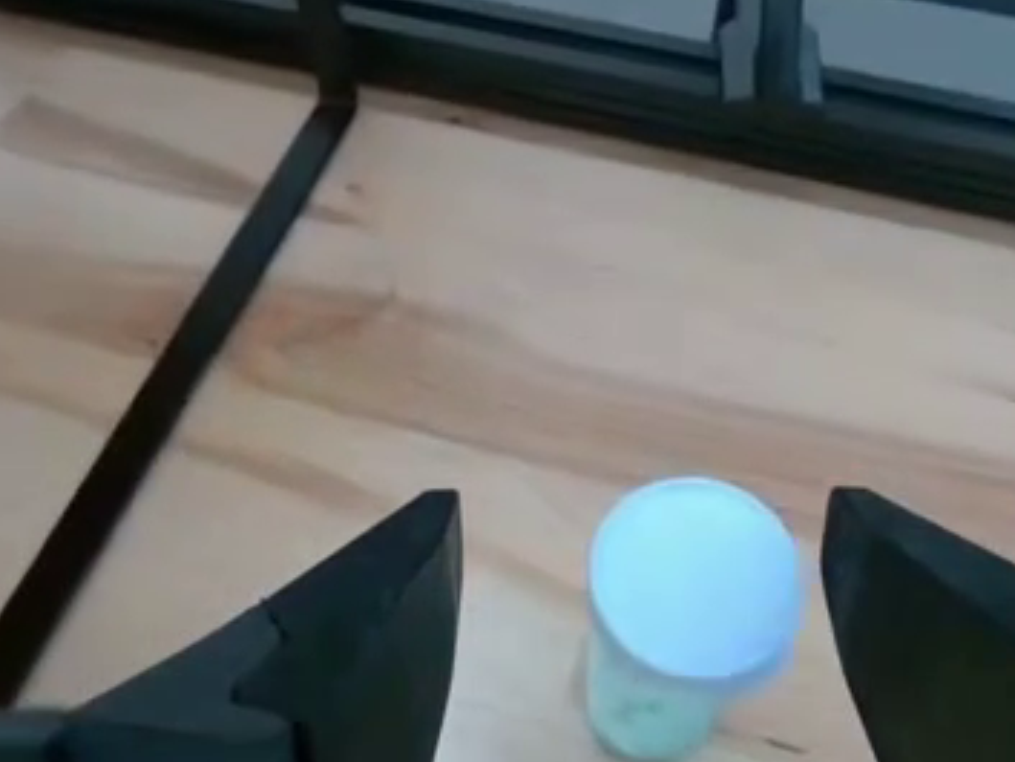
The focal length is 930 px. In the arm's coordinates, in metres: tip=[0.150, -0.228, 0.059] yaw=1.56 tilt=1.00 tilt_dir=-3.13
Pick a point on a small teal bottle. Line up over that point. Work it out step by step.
Small teal bottle: at (685, 613)
Going straight down, the gripper lands at: (645, 555)
Gap right in the image ≈ 0.005 m
Gap up in the image ≈ -0.007 m
Image right, in the arm's axes = (cos(yaw), sin(yaw)) = (cos(1.56), sin(1.56)) = (0.011, 1.000)
Image up, in the arm's axes = (-sin(yaw), cos(yaw)) = (-1.000, 0.011)
Move = gap right × image right + gap up × image up = 0.005 × (0.011, 1.000) + (-0.007) × (-1.000, 0.011) = (0.007, 0.005) m
Goal = tip + move = (0.150, -0.228) + (0.007, 0.005) = (0.157, -0.223) m
Distance to move = √(0.007² + 0.005²) = 0.009 m
Lined up before moving (within 0.02 m)? 0.009 < 0.02, so yes
